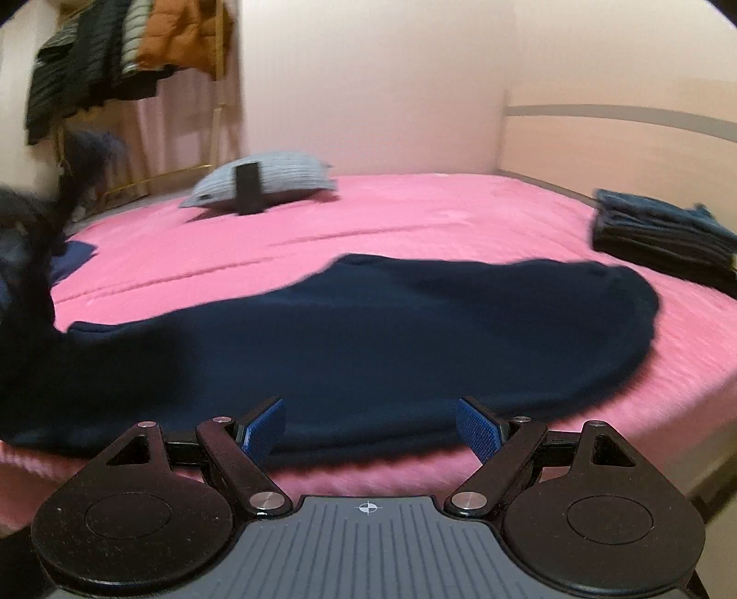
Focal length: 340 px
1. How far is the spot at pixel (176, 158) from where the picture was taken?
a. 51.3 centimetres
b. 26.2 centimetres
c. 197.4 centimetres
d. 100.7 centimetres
c
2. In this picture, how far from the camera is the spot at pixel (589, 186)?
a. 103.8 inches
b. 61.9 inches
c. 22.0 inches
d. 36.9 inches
d
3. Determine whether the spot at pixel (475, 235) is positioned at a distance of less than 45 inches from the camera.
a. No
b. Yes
b
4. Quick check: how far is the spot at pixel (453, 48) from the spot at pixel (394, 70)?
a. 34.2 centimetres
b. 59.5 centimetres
a
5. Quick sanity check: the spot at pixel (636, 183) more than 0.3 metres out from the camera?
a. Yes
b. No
a
